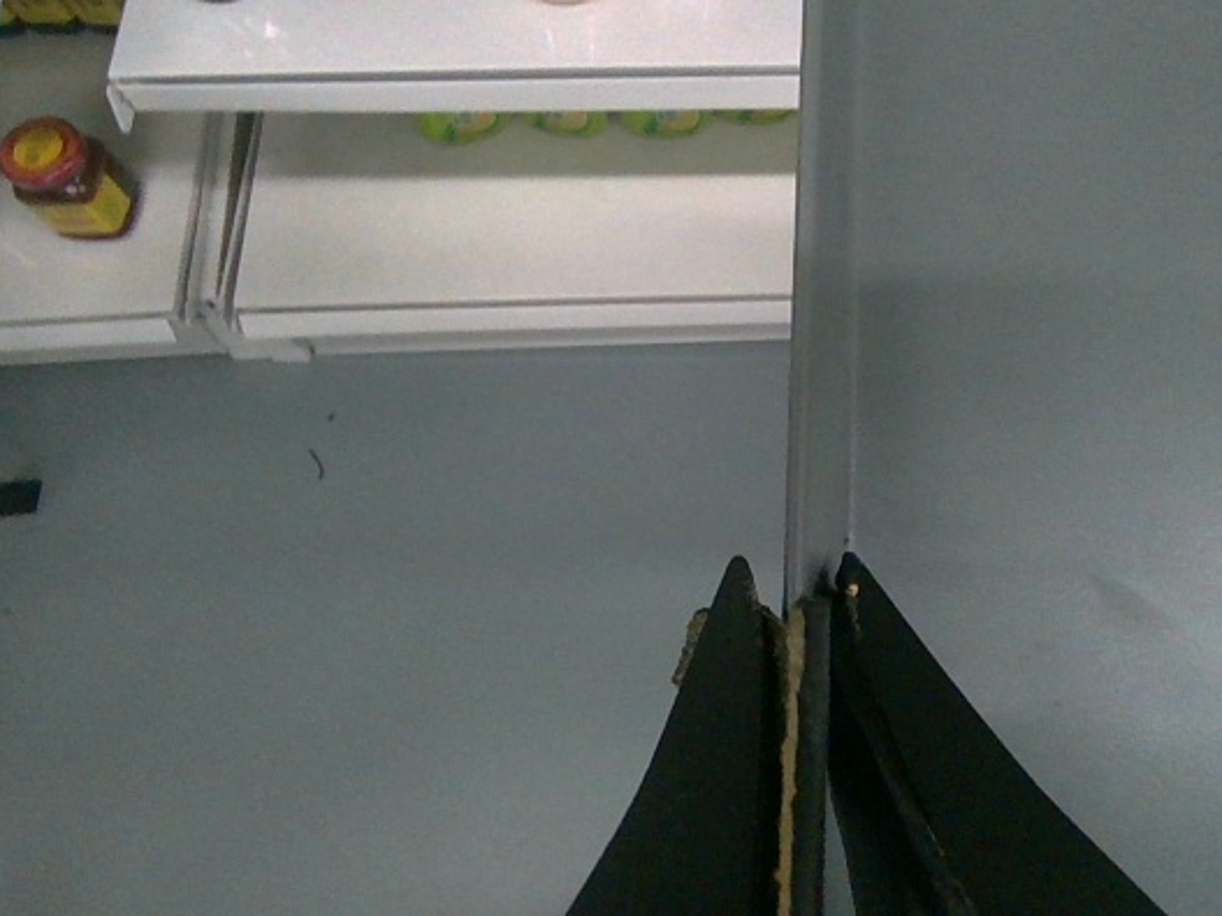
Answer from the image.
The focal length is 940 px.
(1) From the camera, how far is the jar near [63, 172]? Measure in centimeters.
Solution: 79.3 cm.
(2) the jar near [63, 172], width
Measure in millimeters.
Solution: 77 mm.
